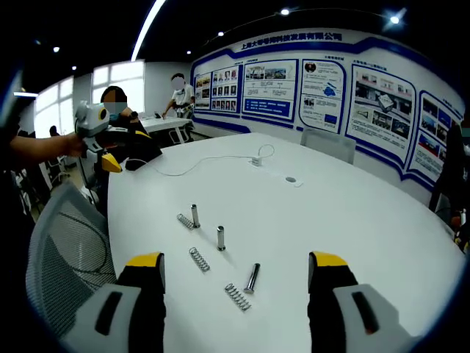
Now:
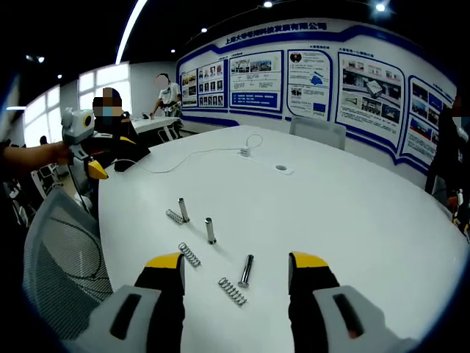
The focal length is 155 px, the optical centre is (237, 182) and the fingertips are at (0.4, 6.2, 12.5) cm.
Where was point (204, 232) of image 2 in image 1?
[214, 239]
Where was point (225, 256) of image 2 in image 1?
[232, 263]
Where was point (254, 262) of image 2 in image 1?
[260, 270]
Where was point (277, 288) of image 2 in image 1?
[280, 296]
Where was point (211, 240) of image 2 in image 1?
[220, 246]
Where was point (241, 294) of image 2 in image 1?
[245, 300]
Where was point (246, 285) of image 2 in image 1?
[251, 292]
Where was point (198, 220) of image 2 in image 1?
[209, 227]
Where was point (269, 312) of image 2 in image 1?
[272, 319]
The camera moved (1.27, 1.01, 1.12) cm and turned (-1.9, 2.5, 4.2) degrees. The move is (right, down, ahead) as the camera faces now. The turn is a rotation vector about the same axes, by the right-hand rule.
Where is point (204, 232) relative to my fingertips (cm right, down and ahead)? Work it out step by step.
Match in image 1: (214, 239)
Lens distortion: small
With the camera's turn undone = (214, 239) rotated by (1.9, -2.5, -4.2) degrees = (211, 235)
Disparity in x = 211 - 204 = 7 px, too small to triangulate
Depth by eye ≈ 29.4 cm
Right of the camera ≈ -6.6 cm
Down from the camera ≈ 10.1 cm
Offset = (right, down, depth) - fingertips = (-6.6, 10.1, 29.4) - (0.4, 6.2, 12.5) = (-7.0, 3.9, 16.9) cm
If I closed now, would that point be between the fingertips? no
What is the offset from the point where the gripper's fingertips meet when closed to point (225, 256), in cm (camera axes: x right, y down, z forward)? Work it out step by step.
Match in image 1: (232, 263)
Lens distortion: small
With the camera's turn undone = (232, 263) rotated by (1.9, -2.5, -4.2) degrees = (231, 257)
Disparity in x = 231 - 225 = 6 px, too small to triangulate
Depth by eye ≈ 24.7 cm
Right of the camera ≈ -2.2 cm
Down from the camera ≈ 12.8 cm
Offset = (right, down, depth) - fingertips = (-2.2, 12.8, 24.7) - (0.4, 6.2, 12.5) = (-2.6, 6.6, 12.2) cm
If I closed now, would that point be between the fingertips? no
